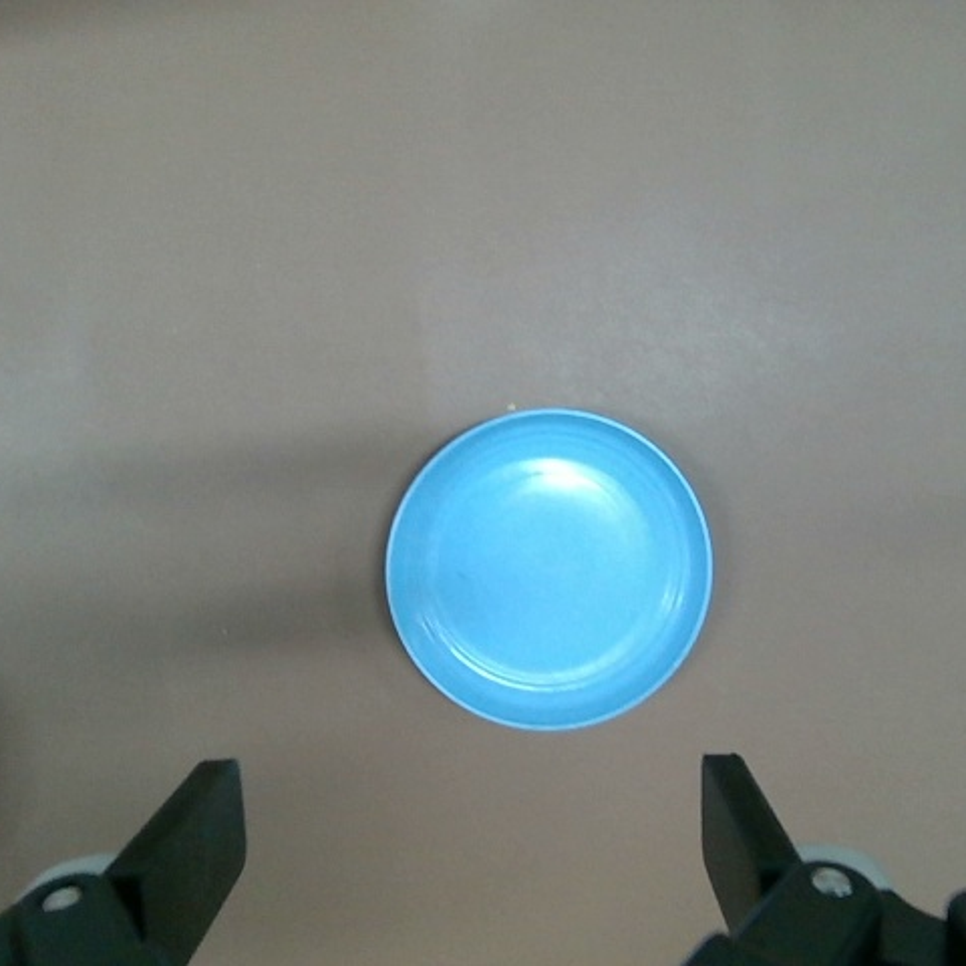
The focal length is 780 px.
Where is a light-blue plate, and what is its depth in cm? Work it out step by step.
Location: (548, 558)
Edge pixels: (387, 570), (711, 570)
Apparent span = 711 − 387 = 324 px
True span ≈ 19.6 cm
Distance = focal length × true span / apparent span = 780 × 19.6 / 324 = 47.2 cm
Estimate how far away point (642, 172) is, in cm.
46.6
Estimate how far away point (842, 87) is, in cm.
46.5
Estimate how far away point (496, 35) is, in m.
0.454
